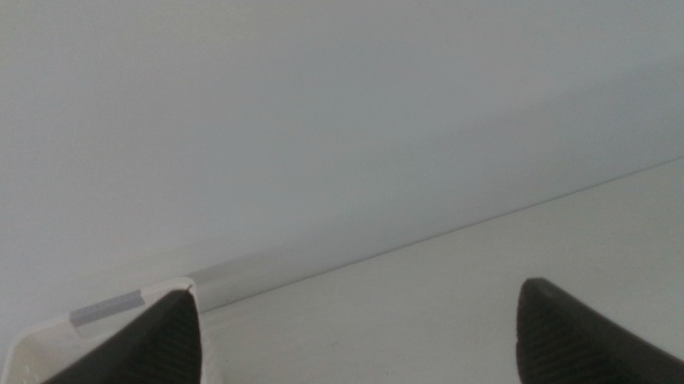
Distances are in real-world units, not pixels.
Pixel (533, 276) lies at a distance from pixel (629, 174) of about 10.0 inches.
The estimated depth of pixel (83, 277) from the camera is 24.6 inches.
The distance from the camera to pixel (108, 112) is 20.2 inches.
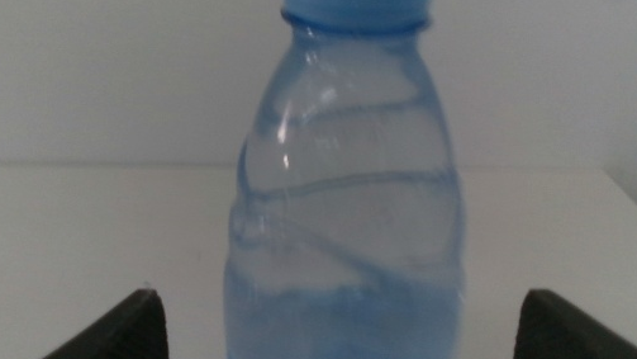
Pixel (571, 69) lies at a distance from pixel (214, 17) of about 8.3 inches.
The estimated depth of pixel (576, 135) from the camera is 14.4 inches.
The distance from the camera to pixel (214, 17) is 12.5 inches.
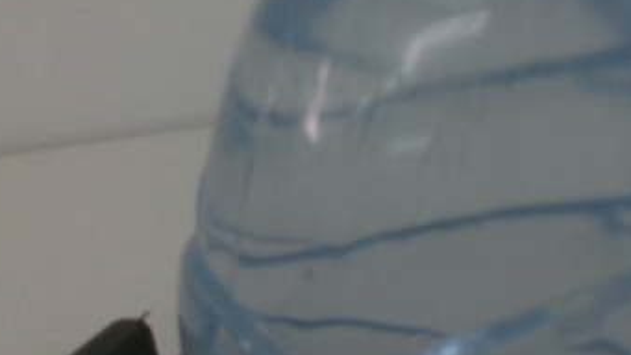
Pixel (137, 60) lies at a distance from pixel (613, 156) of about 7.2 inches.
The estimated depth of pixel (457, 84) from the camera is 13.7 inches.
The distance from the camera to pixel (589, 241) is 11.0 inches.
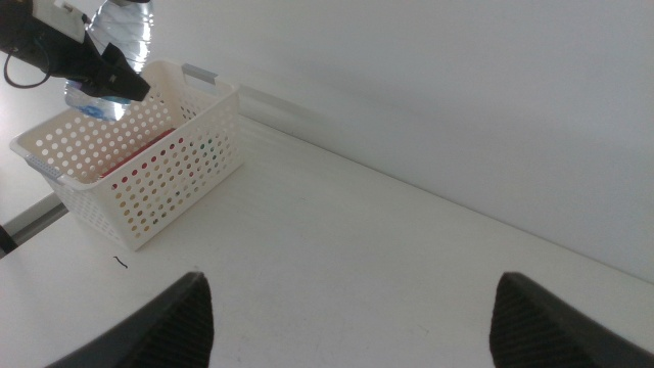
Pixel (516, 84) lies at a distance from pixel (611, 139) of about 4.4 inches.
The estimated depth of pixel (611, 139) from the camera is 19.2 inches.
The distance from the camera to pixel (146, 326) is 3.4 inches.
